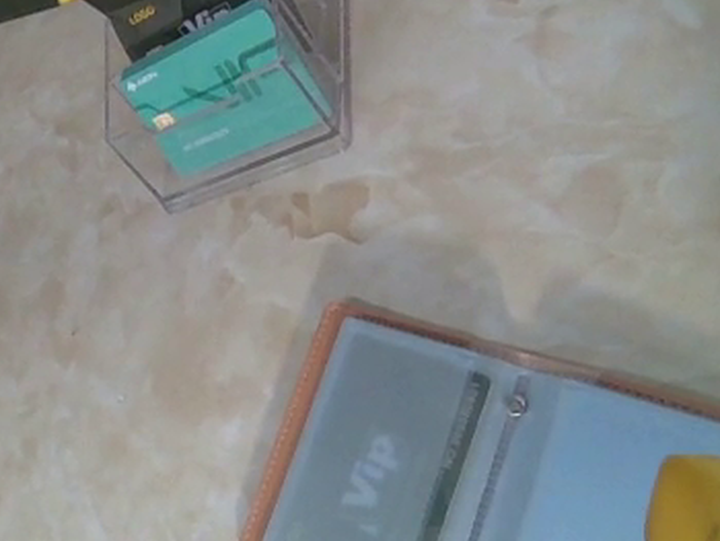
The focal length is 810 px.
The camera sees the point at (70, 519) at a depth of 35.0 centimeters.
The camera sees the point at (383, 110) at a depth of 33.3 centimeters.
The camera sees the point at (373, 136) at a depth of 33.1 centimeters.
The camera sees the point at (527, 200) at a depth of 28.2 centimeters.
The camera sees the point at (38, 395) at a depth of 39.4 centimeters.
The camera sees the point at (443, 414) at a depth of 26.3 centimeters.
